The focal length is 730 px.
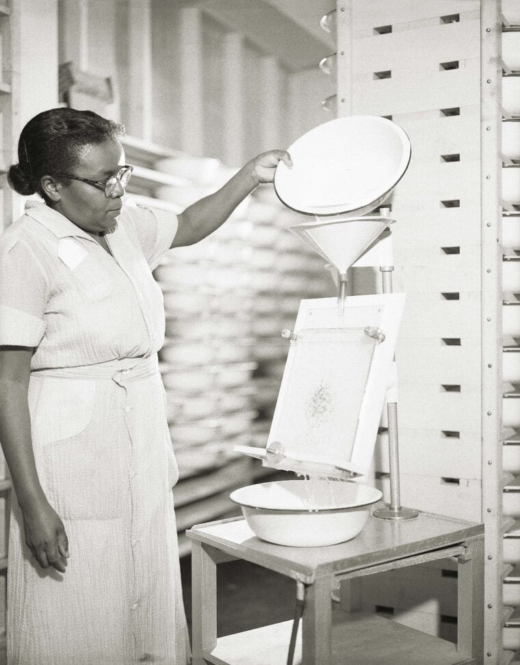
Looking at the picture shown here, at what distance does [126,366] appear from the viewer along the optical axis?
5.72ft

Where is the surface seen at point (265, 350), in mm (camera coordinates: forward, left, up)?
(4473, -36, -109)

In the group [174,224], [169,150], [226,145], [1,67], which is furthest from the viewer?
[226,145]

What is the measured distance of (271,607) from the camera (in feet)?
11.1

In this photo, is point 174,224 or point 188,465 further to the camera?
point 188,465

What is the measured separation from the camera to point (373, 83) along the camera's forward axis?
234cm

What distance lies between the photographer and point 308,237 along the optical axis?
1820 millimetres

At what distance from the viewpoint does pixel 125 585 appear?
173cm

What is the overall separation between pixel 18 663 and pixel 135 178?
2.37m

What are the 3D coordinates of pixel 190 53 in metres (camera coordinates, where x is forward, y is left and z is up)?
(4.11, 0.39, 1.58)

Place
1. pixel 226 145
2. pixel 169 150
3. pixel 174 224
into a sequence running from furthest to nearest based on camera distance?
pixel 226 145 > pixel 169 150 > pixel 174 224

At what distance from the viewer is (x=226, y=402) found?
4059mm

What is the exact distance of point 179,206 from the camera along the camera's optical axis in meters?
3.66

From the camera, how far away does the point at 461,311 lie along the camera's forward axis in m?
2.24

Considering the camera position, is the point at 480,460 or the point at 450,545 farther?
the point at 480,460

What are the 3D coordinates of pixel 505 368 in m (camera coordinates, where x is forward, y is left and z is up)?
(2.28, -0.77, -0.11)

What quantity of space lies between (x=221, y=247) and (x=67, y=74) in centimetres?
134

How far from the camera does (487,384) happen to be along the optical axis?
2.20m

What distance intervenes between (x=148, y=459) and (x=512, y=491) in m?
1.18

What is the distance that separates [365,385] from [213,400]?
2.39m

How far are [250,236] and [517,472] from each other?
2.41 metres

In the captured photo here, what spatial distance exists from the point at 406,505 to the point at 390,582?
0.86ft

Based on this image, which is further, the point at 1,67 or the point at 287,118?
the point at 287,118
